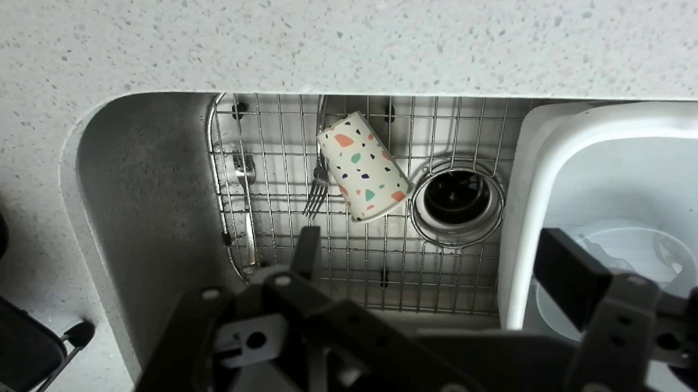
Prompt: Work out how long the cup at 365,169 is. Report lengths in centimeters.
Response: That's around 11.5 cm.

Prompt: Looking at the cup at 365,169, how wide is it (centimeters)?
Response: It measures about 6.9 cm.

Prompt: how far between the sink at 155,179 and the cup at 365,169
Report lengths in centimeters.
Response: Roughly 23.1 cm.

